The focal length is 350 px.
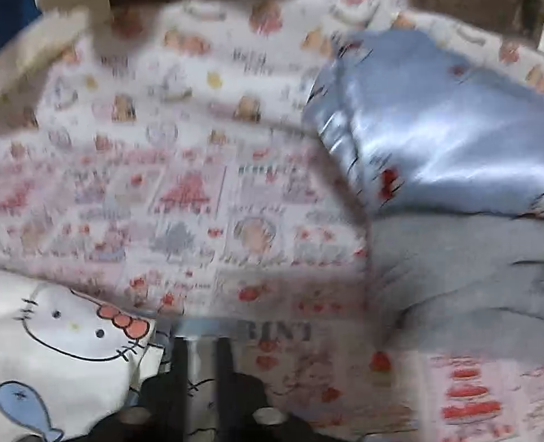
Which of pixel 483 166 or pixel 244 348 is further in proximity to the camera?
pixel 244 348

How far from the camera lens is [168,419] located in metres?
0.072

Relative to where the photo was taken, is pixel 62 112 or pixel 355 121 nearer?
pixel 355 121

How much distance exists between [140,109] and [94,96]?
5.4cm

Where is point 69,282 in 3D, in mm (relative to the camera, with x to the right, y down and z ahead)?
(-126, 37, 187)

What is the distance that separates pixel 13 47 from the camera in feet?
0.795

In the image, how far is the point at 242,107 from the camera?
12.70 inches

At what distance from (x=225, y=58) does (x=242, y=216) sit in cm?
15.9

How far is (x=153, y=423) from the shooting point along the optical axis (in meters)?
0.068

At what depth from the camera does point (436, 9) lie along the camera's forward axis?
31.3cm

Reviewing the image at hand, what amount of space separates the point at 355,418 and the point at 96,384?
0.109 meters

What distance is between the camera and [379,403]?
0.455 feet

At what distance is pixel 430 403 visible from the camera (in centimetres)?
13.7

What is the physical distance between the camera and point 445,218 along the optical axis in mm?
150

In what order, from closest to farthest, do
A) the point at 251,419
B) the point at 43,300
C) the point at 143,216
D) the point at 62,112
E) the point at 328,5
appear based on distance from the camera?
1. the point at 251,419
2. the point at 43,300
3. the point at 143,216
4. the point at 328,5
5. the point at 62,112

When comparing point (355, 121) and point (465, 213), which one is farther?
point (355, 121)

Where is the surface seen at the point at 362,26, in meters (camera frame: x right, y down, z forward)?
(0.091, -0.177, 0.275)

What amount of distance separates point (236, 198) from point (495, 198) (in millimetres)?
184

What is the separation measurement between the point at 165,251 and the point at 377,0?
0.286m

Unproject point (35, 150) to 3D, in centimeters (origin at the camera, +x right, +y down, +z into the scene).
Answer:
(-28.6, -9.7, 35.1)

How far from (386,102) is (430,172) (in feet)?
0.132

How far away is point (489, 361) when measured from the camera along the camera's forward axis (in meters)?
0.153

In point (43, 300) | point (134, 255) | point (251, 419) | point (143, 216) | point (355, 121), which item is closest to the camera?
point (251, 419)
